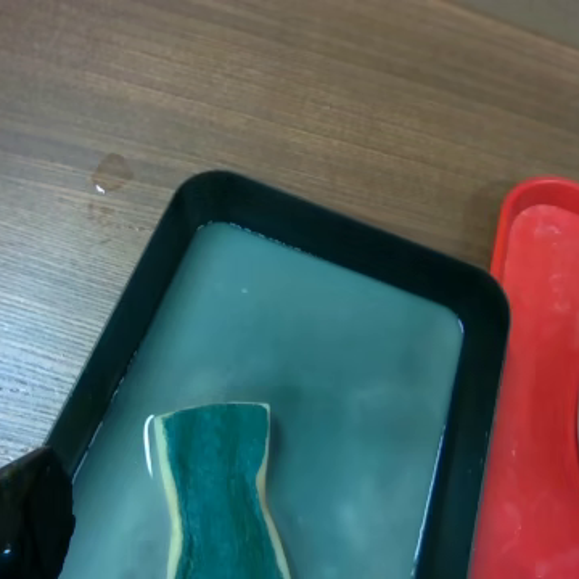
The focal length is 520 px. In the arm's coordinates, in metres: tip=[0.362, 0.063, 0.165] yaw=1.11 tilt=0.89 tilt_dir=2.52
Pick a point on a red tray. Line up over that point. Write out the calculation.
Red tray: pixel (547, 354)
Where the gripper would land: (260, 502)
Gap right in the image ≈ 0.171 m
Gap up in the image ≈ 0.086 m
Image right, in the arm's axes = (cos(yaw), sin(yaw)) = (cos(1.11), sin(1.11)) = (0.445, 0.896)
Image up, in the arm's axes = (-sin(yaw), cos(yaw)) = (-0.896, 0.445)
Move = gap right × image right + gap up × image up = 0.171 × (0.445, 0.896) + 0.086 × (-0.896, 0.445) = (-0.001, 0.191) m
Target = tip + move = (0.362, 0.063) + (-0.001, 0.191) = (0.361, 0.254) m
Length of the move = √((-0.001)² + 0.191²) = 0.191 m
Lined up before the move (within 0.02 m)? 0.191 ≥ 0.02, so no
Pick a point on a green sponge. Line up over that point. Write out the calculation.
Green sponge: pixel (217, 492)
Where the gripper would land: (260, 502)
Gap right in the image ≈ -0.019 m
Gap up in the image ≈ 0.003 m
Image right, in the arm's axes = (cos(yaw), sin(yaw)) = (cos(1.11), sin(1.11)) = (0.445, 0.896)
Image up, in the arm's axes = (-sin(yaw), cos(yaw)) = (-0.896, 0.445)
Move = gap right × image right + gap up × image up = -0.019 × (0.445, 0.896) + 0.003 × (-0.896, 0.445) = (-0.011, -0.016) m
Target = tip + move = (0.362, 0.063) + (-0.011, -0.016) = (0.351, 0.047) m
Length of the move = √((-0.011)² + (-0.016)²) = 0.019 m
Lined up before the move (within 0.02 m)? 0.019 < 0.02, so yes
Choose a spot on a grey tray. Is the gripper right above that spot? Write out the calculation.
Grey tray: pixel (330, 336)
Where the gripper would land: (260, 502)
Gap right in the image ≈ 0.035 m
Gap up in the image ≈ 0.088 m
Image right, in the arm's axes = (cos(yaw), sin(yaw)) = (cos(1.11), sin(1.11)) = (0.445, 0.896)
Image up, in the arm's axes = (-sin(yaw), cos(yaw)) = (-0.896, 0.445)
Move = gap right × image right + gap up × image up = 0.035 × (0.445, 0.896) + 0.088 × (-0.896, 0.445) = (-0.063, 0.071) m
Target = tip + move = (0.362, 0.063) + (-0.063, 0.071) = (0.299, 0.134) m
Length of the move = √((-0.063)² + 0.071²) = 0.095 m
Lined up (within 0.02 m)? 0.095 ≥ 0.02, so no
